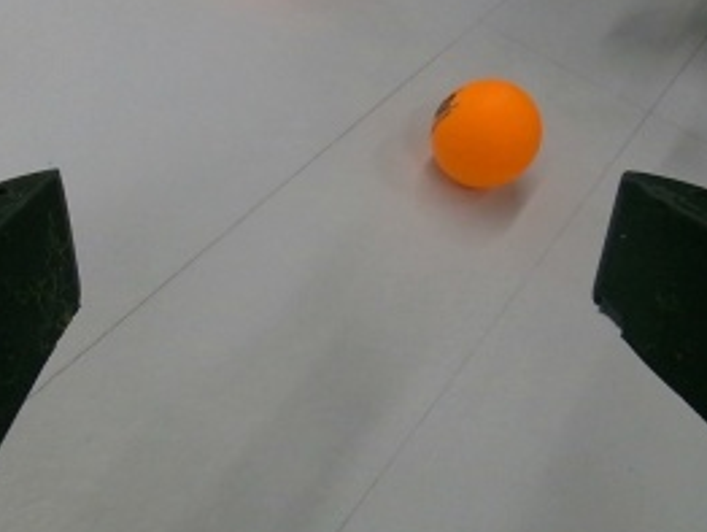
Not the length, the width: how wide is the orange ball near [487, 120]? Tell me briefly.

My estimate is 0.038 m.

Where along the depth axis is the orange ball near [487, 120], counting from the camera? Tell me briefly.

I'd say 0.204 m.

